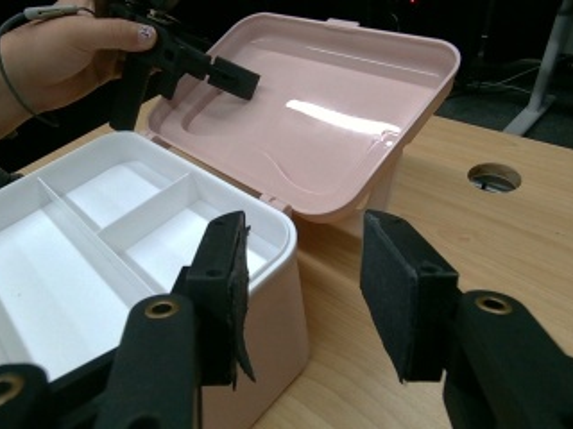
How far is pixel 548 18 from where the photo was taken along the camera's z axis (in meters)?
1.77

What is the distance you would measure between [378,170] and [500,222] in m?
0.17

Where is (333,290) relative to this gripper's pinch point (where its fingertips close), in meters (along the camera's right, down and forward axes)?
(0.035, 0.058, 0.221)

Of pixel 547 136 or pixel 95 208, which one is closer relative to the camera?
pixel 95 208

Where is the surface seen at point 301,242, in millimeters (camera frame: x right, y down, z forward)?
(14, 27, 379)

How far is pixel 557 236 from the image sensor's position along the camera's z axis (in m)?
0.34

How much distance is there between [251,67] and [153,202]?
0.18m

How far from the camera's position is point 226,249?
0.08 meters

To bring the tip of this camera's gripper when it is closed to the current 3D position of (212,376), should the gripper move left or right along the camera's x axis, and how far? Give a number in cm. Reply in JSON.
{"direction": "left", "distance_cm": 2.0}

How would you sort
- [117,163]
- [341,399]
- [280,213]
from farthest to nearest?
[117,163] > [341,399] > [280,213]

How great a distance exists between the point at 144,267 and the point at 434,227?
0.26 metres

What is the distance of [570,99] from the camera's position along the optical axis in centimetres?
166.2

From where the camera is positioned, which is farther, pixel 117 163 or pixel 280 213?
pixel 117 163

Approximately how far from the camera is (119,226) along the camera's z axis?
0.24 m

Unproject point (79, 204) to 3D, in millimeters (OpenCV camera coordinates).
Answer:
(-158, -8, 291)

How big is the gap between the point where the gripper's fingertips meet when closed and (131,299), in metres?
0.15

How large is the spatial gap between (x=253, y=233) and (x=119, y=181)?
0.14m

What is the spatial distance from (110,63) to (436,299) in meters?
0.35

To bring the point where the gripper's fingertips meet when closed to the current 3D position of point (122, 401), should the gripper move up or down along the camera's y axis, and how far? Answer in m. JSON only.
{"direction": "down", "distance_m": 0.017}

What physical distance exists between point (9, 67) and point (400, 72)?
0.30 m

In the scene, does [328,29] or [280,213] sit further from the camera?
[328,29]

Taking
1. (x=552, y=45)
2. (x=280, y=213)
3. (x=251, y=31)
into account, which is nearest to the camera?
(x=280, y=213)

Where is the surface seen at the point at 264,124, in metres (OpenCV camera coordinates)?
(-0.019, -0.076, 0.325)

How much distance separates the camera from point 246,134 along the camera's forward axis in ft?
1.06

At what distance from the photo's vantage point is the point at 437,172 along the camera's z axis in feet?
1.40

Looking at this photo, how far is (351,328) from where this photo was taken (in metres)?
0.31

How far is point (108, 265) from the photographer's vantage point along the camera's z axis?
23.0 cm
